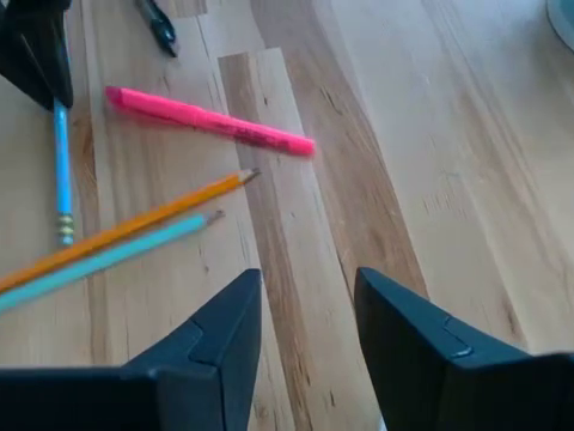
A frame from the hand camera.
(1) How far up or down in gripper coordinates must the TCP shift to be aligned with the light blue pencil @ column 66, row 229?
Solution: 0.031 m down.
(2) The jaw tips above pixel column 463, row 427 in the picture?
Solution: Yes.
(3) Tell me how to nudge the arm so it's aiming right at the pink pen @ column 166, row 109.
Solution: 0.075 m to the left / 0.033 m up.
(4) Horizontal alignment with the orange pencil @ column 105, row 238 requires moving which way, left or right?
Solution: Left.
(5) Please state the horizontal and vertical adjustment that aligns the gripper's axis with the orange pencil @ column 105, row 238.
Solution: 0.105 m to the left / 0.036 m down.
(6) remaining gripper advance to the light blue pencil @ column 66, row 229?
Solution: 0.114 m.
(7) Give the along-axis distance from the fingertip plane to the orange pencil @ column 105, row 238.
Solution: 0.111 m.
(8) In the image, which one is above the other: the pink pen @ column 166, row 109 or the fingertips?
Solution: The pink pen @ column 166, row 109.
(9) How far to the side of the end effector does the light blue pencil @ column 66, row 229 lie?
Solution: 0.130 m to the left.
